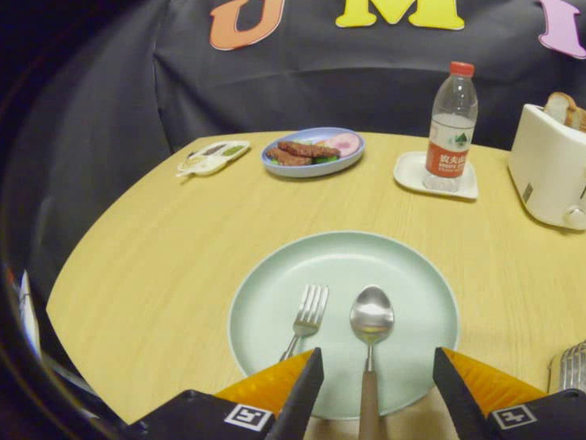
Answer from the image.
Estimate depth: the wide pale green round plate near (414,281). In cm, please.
22.0
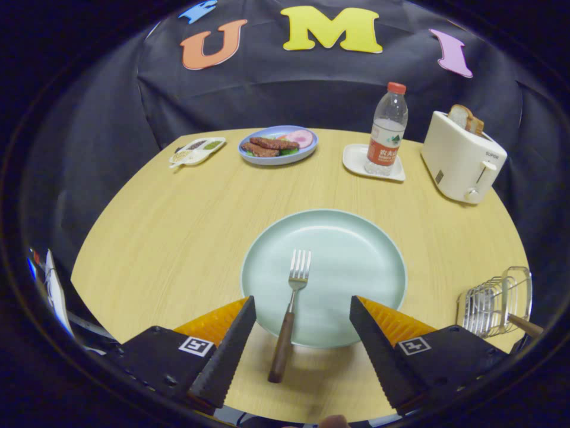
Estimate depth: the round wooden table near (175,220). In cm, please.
32.8
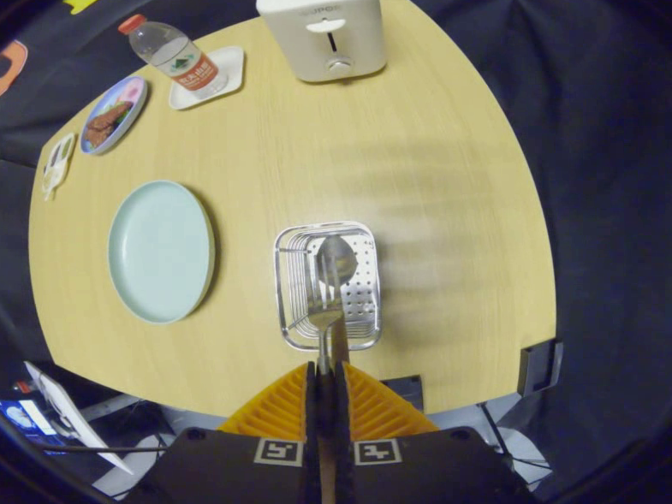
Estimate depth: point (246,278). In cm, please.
31.0
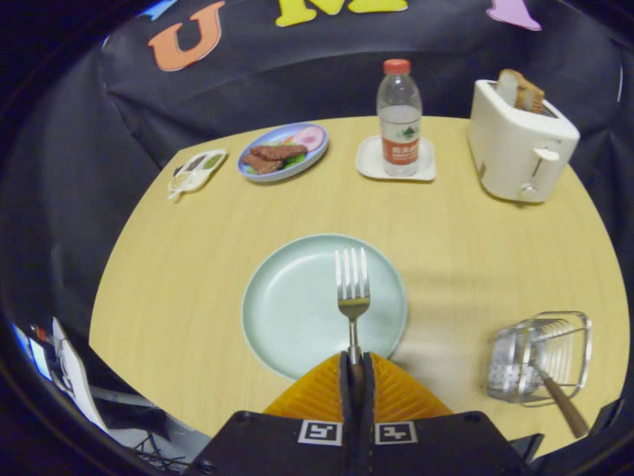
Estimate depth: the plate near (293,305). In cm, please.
30.4
